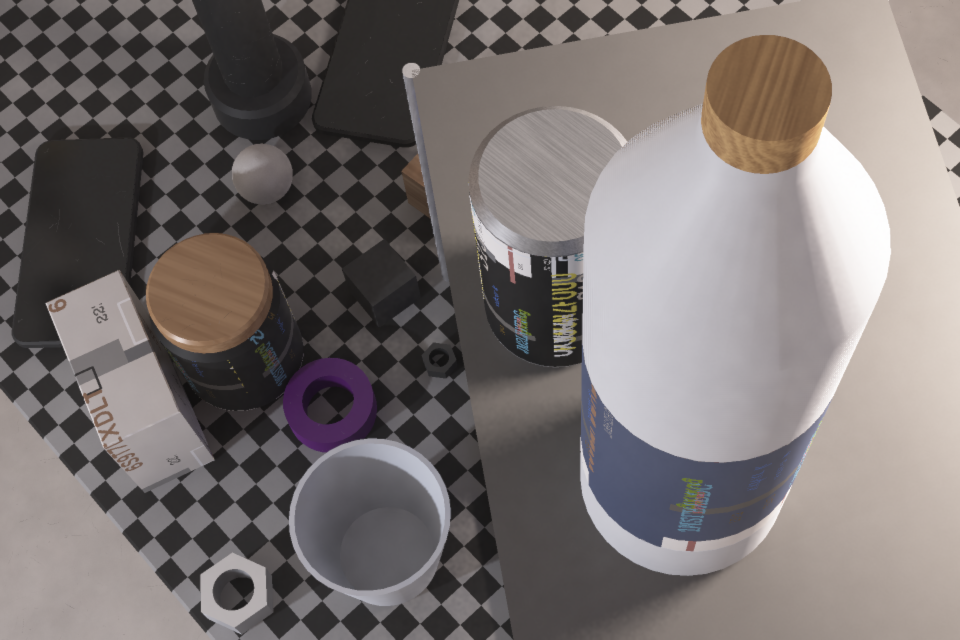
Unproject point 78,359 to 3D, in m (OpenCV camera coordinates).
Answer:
(-0.231, 0.023, 0.842)

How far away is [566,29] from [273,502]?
1.266 ft

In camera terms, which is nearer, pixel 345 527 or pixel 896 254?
pixel 896 254

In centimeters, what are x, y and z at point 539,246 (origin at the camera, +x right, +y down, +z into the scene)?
(2.2, -2.8, 55.0)

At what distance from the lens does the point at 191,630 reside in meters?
1.560

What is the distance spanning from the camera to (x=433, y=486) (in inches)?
32.16

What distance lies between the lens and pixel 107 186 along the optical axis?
97.9cm

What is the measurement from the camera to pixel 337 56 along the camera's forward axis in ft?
3.312

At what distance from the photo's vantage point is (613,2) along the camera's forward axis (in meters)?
1.024

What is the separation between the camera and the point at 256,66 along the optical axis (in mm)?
940

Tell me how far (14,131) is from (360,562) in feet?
1.305

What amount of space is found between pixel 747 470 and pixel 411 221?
50.8 centimetres

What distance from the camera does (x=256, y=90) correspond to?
962mm

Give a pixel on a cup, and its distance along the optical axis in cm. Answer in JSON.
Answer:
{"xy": [371, 521], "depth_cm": 88.0}

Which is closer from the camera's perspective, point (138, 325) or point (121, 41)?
point (138, 325)

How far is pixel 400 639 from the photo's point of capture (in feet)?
2.803

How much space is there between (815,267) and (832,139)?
0.117 ft

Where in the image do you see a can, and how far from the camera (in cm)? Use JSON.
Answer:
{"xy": [537, 226], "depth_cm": 55.2}
